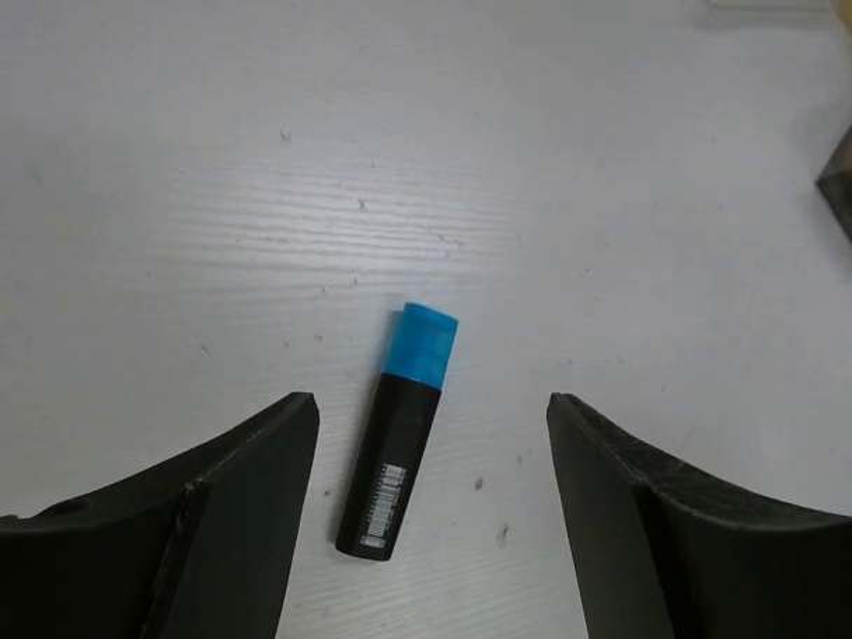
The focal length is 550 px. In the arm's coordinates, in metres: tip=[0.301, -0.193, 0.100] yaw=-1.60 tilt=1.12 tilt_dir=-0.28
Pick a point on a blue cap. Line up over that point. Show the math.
Blue cap: pixel (418, 356)
Spot straight below the gripper: (338, 415)
Gap right in the picture: about 0.028 m
Gap up in the picture: about 0.024 m
Picture right, in the arm's axes = (cos(yaw), sin(yaw)) = (cos(-1.60), sin(-1.60)) = (-0.029, -1.000)
Picture up, in the arm's axes = (-sin(yaw), cos(yaw)) = (1.000, -0.029)
Move = gap right * picture right + gap up * picture up = 0.028 * (-0.029, -1.000) + 0.024 * (1.000, -0.029) = (0.023, -0.029) m
Goal = tip + move = (0.301, -0.193) + (0.023, -0.029) = (0.324, -0.222) m
Distance to move = sqrt(0.023^2 + (-0.029)^2) = 0.037 m
Already lined up (within 0.02 m)? 0.037 >= 0.02, so no
